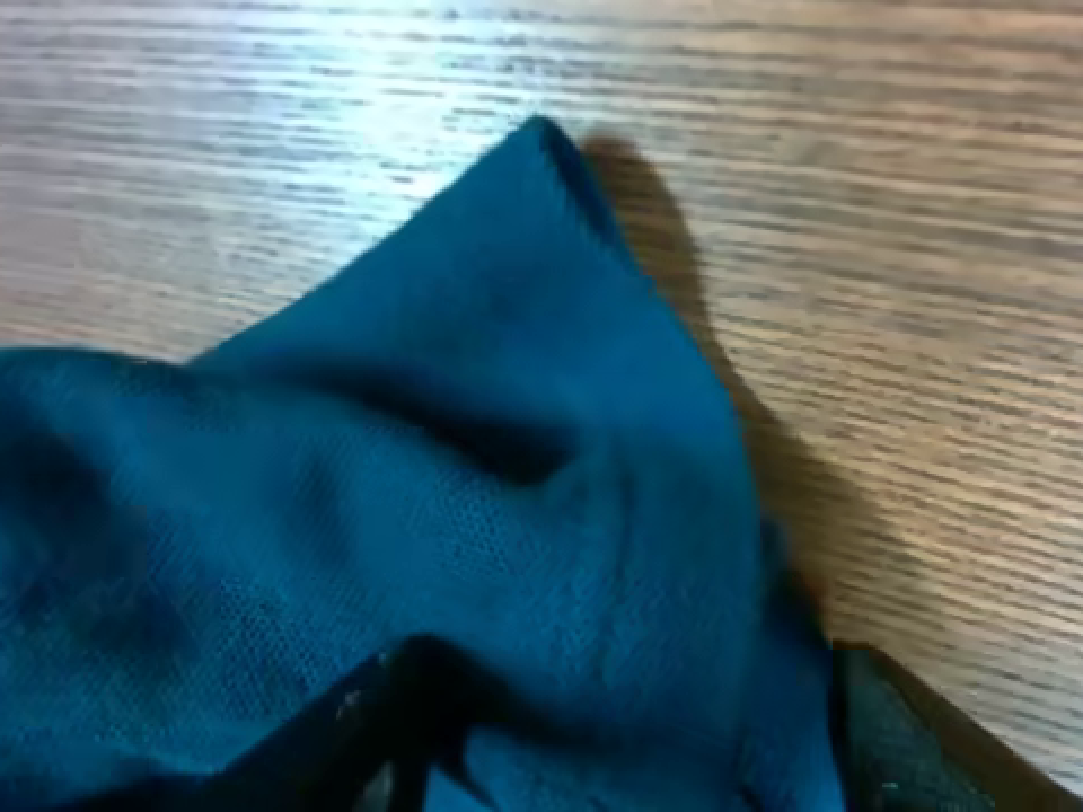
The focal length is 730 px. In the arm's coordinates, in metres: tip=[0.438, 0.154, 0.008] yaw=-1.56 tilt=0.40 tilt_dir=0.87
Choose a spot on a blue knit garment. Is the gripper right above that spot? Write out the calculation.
Blue knit garment: pixel (438, 463)
Spot straight below the gripper: (643, 672)
Offset right in the picture ~ -0.029 m
Offset up in the picture ~ 0.025 m
Picture right, in the arm's axes = (cos(yaw), sin(yaw)) = (cos(-1.56), sin(-1.56)) = (0.011, -1.000)
Picture up, in the arm's axes = (-sin(yaw), cos(yaw)) = (1.000, 0.011)
Move = offset right * picture right + offset up * picture up = -0.029 * (0.011, -1.000) + 0.025 * (1.000, 0.011) = (0.025, 0.029) m
Target = tip + move = (0.438, 0.154) + (0.025, 0.029) = (0.463, 0.183) m
Distance to move = sqrt(0.025**2 + 0.029**2) = 0.038 m
Lined up (within 0.02 m)? 0.038 >= 0.02, so no
